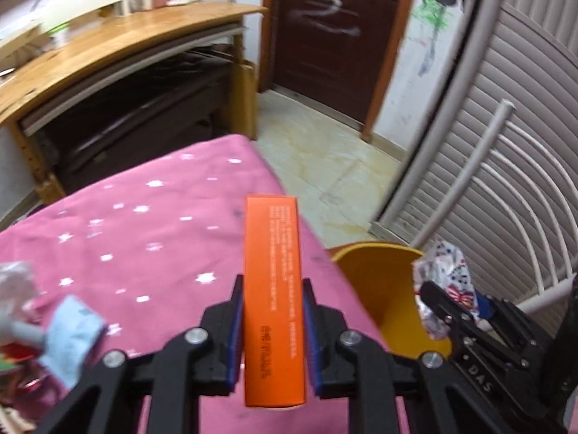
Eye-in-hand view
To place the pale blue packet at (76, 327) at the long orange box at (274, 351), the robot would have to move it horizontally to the right in the image.
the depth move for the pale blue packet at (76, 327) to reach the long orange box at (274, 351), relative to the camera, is closer
